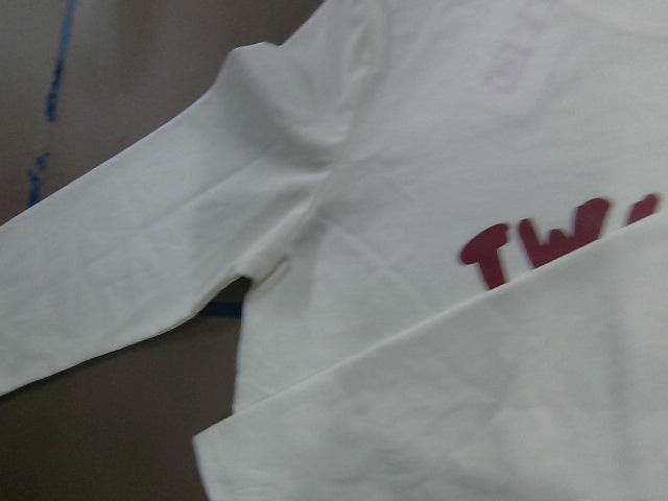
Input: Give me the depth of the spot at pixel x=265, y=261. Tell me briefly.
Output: Roughly 31.8 cm from the viewpoint.
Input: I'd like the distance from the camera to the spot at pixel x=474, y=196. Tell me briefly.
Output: 28.5 cm from the camera.
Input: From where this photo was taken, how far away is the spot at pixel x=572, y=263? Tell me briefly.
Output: Looks like 25.9 cm.
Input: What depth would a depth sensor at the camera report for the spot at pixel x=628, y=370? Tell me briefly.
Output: Its depth is about 23.8 cm.
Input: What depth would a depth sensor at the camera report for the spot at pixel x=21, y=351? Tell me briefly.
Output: Close to 36.9 cm.
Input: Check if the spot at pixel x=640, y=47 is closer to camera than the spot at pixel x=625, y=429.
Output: No.
